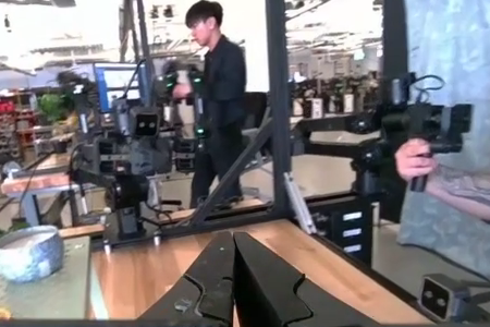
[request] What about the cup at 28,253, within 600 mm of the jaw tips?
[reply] yes
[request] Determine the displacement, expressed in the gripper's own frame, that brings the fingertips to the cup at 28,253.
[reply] left: 165 mm, down: 102 mm, forward: 181 mm
